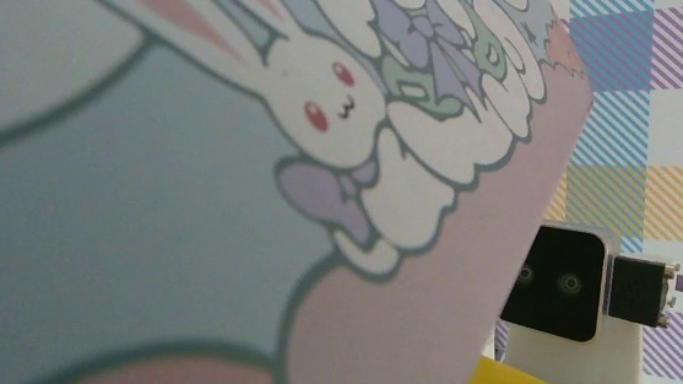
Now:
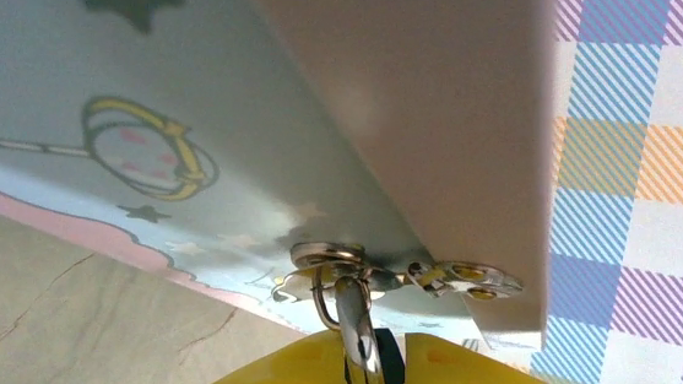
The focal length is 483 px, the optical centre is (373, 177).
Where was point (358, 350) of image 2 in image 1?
moved
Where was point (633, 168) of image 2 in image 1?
[638, 210]
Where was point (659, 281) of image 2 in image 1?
[679, 321]
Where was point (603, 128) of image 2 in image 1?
[604, 172]
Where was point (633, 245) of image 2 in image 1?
hidden
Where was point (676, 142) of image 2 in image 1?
[677, 182]
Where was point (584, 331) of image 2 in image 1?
hidden
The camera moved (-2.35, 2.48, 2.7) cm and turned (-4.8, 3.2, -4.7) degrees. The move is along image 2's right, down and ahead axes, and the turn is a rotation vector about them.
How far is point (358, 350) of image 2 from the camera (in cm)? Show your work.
Same point in image 1: it moved, so can't triangulate
Depth ≈ 6.6 cm
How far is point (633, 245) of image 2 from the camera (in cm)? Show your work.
Same point in image 1: hidden, so can't triangulate
Depth ≈ 58.0 cm
